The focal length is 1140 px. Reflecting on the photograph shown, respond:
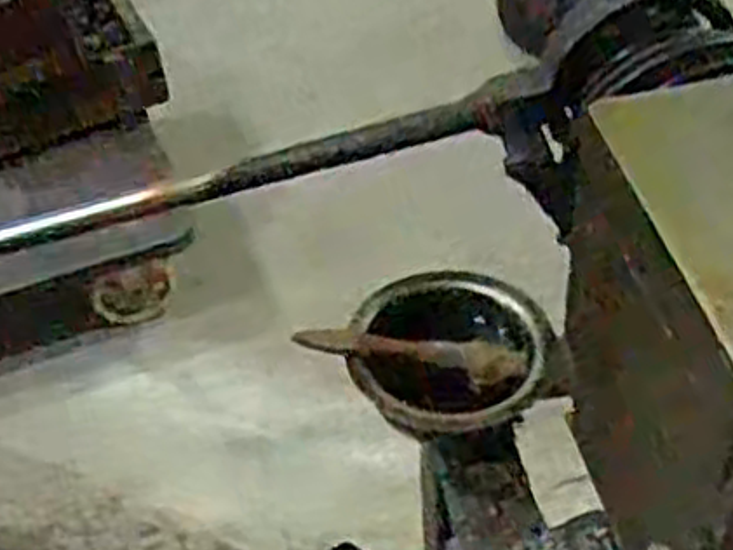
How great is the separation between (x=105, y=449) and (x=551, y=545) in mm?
1075

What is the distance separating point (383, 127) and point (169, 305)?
126.8 cm

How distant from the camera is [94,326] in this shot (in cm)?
186.3

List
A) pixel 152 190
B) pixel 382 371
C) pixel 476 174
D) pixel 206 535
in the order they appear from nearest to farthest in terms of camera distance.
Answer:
1. pixel 152 190
2. pixel 382 371
3. pixel 206 535
4. pixel 476 174

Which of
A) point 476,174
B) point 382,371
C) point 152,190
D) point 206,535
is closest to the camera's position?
point 152,190

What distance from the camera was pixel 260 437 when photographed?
1.649 metres

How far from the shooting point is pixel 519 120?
67.3cm

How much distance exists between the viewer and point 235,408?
1683 mm

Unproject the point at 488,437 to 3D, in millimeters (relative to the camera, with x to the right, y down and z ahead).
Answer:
(79, 106, 742)

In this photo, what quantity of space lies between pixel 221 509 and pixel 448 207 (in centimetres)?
57.1

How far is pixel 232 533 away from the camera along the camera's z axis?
5.048ft

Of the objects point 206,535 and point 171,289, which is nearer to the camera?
point 206,535

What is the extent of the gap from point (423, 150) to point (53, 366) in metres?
0.669

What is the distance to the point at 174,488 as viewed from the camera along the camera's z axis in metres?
1.599

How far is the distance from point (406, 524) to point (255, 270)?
531 mm

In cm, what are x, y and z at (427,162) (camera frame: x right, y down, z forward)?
(8.9, -16.5, 168.1)

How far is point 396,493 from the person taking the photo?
5.065 ft

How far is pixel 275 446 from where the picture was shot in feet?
5.368

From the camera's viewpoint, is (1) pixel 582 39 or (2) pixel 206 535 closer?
(1) pixel 582 39

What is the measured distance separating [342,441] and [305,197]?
15.27 inches

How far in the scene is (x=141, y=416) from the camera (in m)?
1.690

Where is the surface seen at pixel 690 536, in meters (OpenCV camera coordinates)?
(0.141, 0.114, 0.504)

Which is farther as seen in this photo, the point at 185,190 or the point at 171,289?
the point at 171,289
